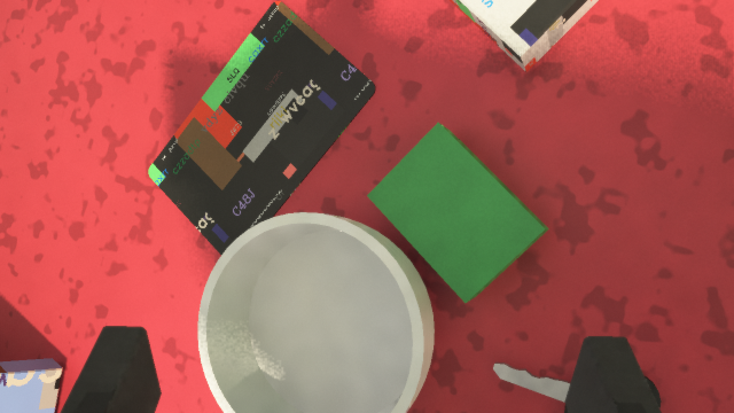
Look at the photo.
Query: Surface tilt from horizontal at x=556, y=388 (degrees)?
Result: ~0 deg
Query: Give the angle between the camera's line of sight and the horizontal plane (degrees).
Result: ~70 deg
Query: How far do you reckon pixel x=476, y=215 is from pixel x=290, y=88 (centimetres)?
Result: ~8.7 centimetres
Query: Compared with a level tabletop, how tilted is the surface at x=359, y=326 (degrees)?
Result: ~0 deg
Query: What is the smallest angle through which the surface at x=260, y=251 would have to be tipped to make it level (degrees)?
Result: ~83 deg
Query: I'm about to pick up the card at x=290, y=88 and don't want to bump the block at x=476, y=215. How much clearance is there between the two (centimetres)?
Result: ~2.8 centimetres
